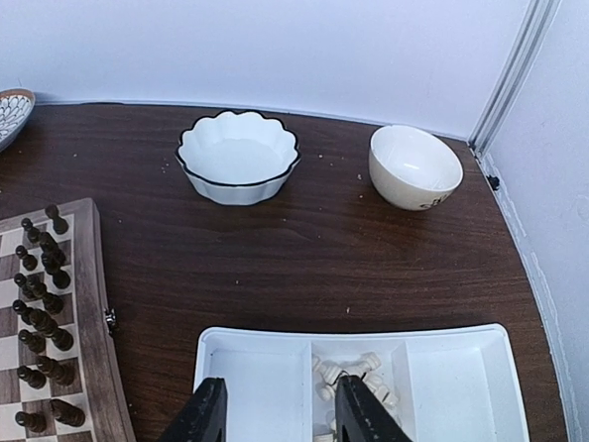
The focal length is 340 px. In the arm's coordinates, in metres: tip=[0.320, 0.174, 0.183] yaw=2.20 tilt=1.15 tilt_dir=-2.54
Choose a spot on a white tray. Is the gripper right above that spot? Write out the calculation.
White tray: pixel (453, 379)
Spot straight below the gripper: (267, 435)
Offset right in the picture ≈ 0.171 m
Offset up in the picture ≈ 0.036 m
Picture right, in the arm's axes = (cos(yaw), sin(yaw)) = (cos(2.20), sin(2.20)) = (-0.589, 0.808)
Picture up, in the arm's axes = (-sin(yaw), cos(yaw)) = (-0.808, -0.589)
Move = offset right × picture right + offset up × picture up = 0.171 × (-0.589, 0.808) + 0.036 × (-0.808, -0.589) = (-0.130, 0.117) m
Goal = tip + move = (0.320, 0.174) + (-0.130, 0.117) = (0.190, 0.291) m
Distance to move = √((-0.130)² + 0.117²) = 0.175 m
Lined up (within 0.02 m)? 0.175 ≥ 0.02, so no
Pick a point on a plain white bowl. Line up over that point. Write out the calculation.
Plain white bowl: pixel (415, 170)
Spot straight below the gripper: (267, 435)
Offset right in the picture ≈ 0.187 m
Offset up in the picture ≈ 0.293 m
Picture right, in the arm's axes = (cos(yaw), sin(yaw)) = (cos(2.20), sin(2.20)) = (-0.589, 0.808)
Picture up, in the arm's axes = (-sin(yaw), cos(yaw)) = (-0.808, -0.589)
Move = offset right × picture right + offset up × picture up = 0.187 × (-0.589, 0.808) + 0.293 × (-0.808, -0.589) = (-0.347, -0.021) m
Goal = tip + move = (0.320, 0.174) + (-0.347, -0.021) = (-0.027, 0.153) m
Distance to move = √((-0.347)² + (-0.021)²) = 0.348 m
Lined up already (within 0.02 m)? 0.348 ≥ 0.02, so no
